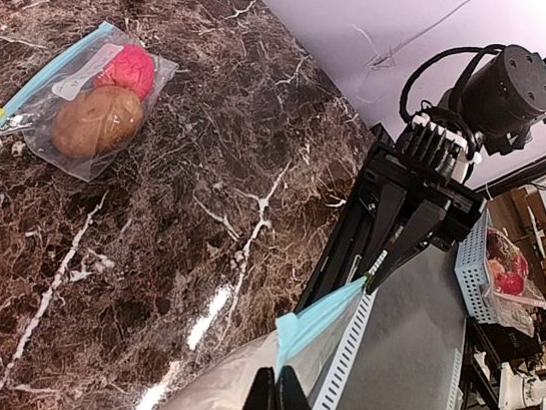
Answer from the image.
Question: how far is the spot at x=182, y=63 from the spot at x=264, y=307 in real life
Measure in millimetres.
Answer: Just about 333 mm.

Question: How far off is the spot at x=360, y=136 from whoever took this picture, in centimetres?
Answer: Approximately 70.0 cm.

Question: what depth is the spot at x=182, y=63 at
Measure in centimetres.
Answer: 43.2 cm from the camera.

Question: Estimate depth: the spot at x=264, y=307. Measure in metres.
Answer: That's 0.376 m.

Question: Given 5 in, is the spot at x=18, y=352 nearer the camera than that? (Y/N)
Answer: N

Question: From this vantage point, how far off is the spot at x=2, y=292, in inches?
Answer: Roughly 8.1 in from the viewpoint.

